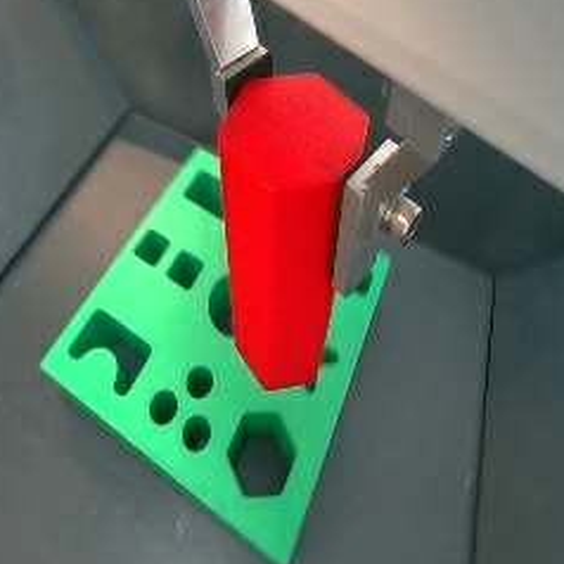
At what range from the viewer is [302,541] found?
0.30 m

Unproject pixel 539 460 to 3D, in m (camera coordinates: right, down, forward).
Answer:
(0.213, 0.111, 0.304)

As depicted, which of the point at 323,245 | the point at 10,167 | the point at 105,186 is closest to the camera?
the point at 323,245

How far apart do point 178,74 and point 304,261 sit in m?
0.40

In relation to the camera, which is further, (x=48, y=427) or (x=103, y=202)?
(x=103, y=202)

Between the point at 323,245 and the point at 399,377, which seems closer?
the point at 323,245

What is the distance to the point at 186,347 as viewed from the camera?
0.32m

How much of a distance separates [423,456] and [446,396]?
55mm

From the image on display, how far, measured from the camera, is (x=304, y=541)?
0.30 metres

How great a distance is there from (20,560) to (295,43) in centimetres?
42.8

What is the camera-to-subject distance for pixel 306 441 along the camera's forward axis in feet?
0.95

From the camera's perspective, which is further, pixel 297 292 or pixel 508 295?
pixel 508 295

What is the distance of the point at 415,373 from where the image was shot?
375mm

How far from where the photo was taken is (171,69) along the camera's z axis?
456 millimetres

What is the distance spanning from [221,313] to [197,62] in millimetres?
233

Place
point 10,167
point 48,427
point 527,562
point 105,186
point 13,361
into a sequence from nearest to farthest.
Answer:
point 527,562
point 48,427
point 13,361
point 10,167
point 105,186

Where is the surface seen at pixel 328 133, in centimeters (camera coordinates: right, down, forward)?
(1.5, -3.6, 11.9)

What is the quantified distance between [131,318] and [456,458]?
1.021ft

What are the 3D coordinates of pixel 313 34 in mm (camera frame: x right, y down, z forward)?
(33, -191, 379)

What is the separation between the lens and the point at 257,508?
10.49 inches

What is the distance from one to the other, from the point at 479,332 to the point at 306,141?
1.178 feet

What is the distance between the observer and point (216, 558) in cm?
29.5

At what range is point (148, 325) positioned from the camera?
321mm
